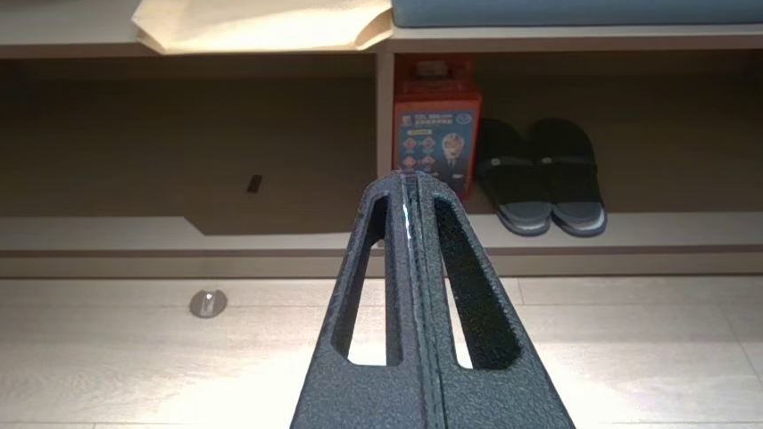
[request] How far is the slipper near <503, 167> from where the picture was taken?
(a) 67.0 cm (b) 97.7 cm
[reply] (b)
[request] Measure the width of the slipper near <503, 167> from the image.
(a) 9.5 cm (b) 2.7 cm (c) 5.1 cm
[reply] (a)
